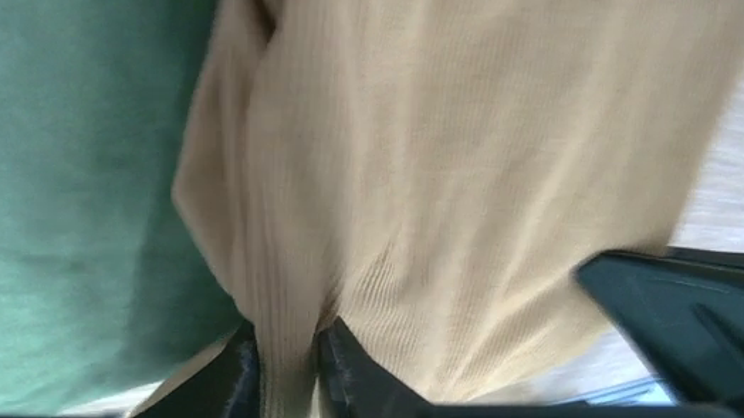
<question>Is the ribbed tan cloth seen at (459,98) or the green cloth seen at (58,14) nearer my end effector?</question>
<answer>Nearer: the ribbed tan cloth</answer>
